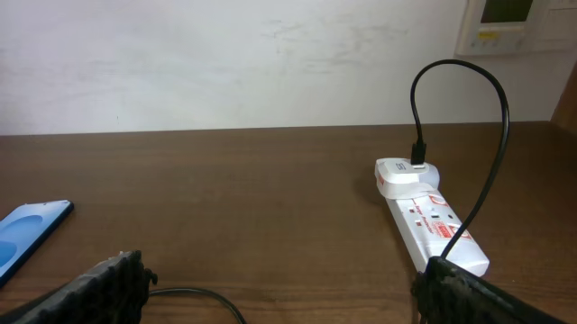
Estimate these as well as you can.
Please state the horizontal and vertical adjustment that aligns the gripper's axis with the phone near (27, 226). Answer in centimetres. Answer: Left: 32.1 centimetres, down: 15.1 centimetres
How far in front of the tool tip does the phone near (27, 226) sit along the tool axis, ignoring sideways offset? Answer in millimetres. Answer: 218 millimetres
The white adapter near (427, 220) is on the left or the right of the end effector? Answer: Right
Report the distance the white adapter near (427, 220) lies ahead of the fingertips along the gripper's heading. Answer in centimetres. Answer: 19.7 centimetres
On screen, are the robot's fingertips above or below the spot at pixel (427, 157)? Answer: Below
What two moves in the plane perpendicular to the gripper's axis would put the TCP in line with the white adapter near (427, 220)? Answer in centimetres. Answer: Right: 15.7 centimetres, down: 12.5 centimetres
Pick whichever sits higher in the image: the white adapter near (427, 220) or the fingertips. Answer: The white adapter near (427, 220)
